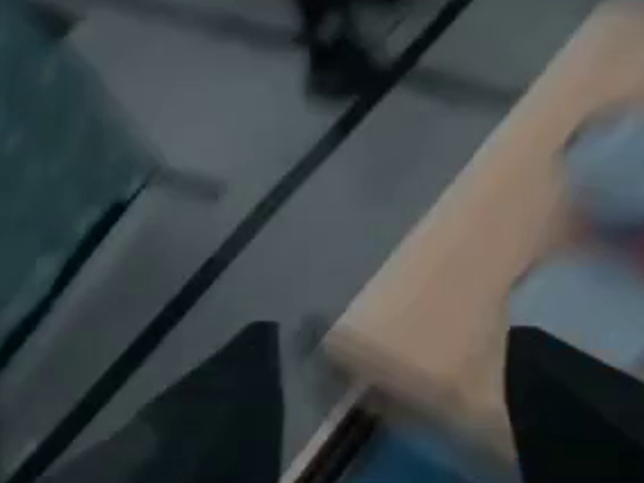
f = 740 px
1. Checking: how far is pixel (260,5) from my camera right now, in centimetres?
Approximately 271.6 centimetres.
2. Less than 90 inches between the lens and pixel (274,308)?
Yep.
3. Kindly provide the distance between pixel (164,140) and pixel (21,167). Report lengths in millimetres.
That's roughly 650 millimetres.
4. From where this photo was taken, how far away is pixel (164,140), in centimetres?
About 237.1 centimetres from the camera.
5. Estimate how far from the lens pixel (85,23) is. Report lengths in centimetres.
Close to 302.3 centimetres.
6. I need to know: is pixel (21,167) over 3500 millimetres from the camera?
Nope.
